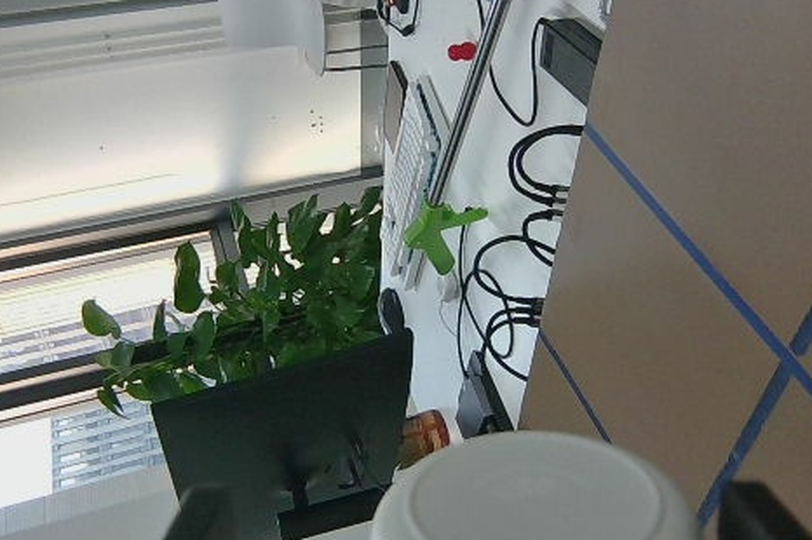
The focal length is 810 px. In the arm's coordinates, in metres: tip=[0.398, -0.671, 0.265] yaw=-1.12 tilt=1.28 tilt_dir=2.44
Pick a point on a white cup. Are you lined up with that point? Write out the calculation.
White cup: pixel (516, 528)
Going straight down, the gripper lands at: (469, 502)
Gap right in the image ≈ 0.008 m
Gap up in the image ≈ -0.002 m
Image right, in the arm's axes = (cos(yaw), sin(yaw)) = (cos(-1.12), sin(-1.12)) = (0.436, -0.900)
Image up, in the arm's axes = (-sin(yaw), cos(yaw)) = (0.900, 0.436)
Move = gap right × image right + gap up × image up = 0.008 × (0.436, -0.900) + (-0.002) × (0.900, 0.436) = (0.002, -0.008) m
Goal = tip + move = (0.398, -0.671) + (0.002, -0.008) = (0.400, -0.679) m
Length of the move = √(0.002² + (-0.008)²) = 0.008 m
Lined up (within 0.02 m)? 0.008 < 0.02, so yes
